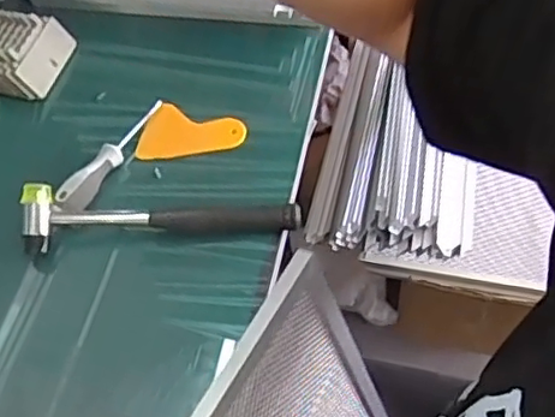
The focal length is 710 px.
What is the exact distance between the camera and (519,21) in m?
0.31

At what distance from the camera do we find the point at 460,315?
107.5 centimetres

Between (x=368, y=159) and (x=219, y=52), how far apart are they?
0.695ft

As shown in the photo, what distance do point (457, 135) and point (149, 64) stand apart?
54.4cm

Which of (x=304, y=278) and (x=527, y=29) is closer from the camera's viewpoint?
(x=527, y=29)

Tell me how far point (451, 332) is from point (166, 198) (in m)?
0.49

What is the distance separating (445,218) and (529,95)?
0.47 metres

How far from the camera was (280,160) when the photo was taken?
98.0 centimetres

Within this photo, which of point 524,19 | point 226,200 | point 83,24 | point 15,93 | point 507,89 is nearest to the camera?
point 524,19

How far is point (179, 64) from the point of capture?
84.2 cm

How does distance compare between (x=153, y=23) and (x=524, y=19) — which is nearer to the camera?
(x=524, y=19)

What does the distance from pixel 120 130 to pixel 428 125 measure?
25.07 inches

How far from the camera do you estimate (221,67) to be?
83.4cm

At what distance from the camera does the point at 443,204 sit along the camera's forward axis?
0.80m

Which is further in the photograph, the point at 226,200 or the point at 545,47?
the point at 226,200

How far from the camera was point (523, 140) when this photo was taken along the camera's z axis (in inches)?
14.51

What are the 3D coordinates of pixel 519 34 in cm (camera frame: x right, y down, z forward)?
(10.9, -7.8, 31.7)

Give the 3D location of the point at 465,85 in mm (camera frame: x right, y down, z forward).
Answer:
(94, -61, 355)

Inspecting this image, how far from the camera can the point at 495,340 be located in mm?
1032

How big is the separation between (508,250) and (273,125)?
1.156ft

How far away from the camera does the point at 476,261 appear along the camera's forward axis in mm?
954

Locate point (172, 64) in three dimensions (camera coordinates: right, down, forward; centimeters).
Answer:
(-12.4, -17.0, 84.6)

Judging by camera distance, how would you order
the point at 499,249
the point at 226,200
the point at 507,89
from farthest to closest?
the point at 226,200
the point at 499,249
the point at 507,89
